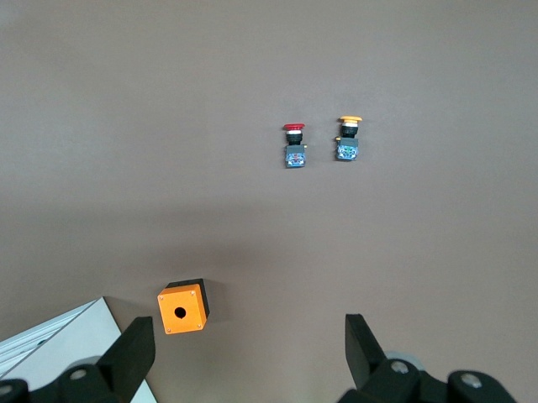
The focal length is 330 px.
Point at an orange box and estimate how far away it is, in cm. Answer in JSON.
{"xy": [183, 306], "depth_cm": 58.8}
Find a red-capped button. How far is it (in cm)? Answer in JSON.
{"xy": [290, 126], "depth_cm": 57.9}
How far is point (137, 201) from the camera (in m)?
0.630
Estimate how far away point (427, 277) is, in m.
0.633
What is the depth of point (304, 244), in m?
0.631
